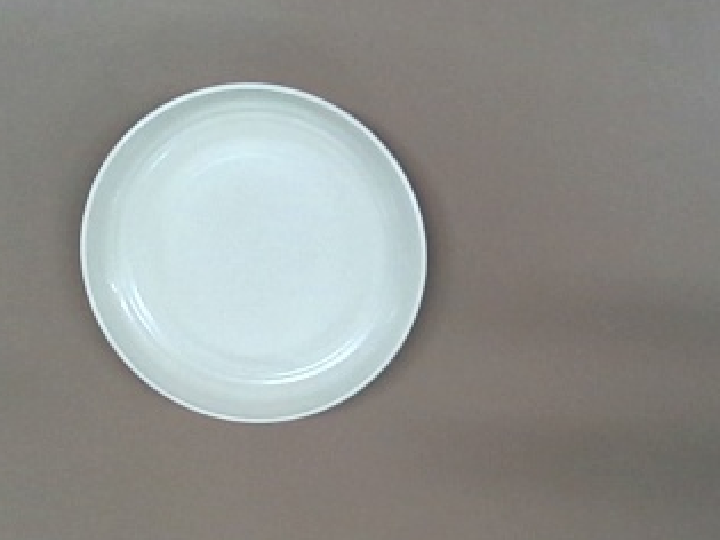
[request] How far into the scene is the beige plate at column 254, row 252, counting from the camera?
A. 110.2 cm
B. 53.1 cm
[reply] B
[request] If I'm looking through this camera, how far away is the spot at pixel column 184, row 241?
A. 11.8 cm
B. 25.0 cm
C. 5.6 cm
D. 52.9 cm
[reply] D
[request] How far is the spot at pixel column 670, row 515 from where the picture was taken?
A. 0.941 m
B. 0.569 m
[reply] B
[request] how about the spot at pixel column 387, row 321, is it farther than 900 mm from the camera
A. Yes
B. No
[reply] B
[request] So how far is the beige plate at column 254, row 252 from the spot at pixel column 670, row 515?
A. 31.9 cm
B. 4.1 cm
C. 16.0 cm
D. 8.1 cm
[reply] A
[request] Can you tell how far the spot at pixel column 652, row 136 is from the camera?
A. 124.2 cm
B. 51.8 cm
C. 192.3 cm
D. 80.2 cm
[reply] B
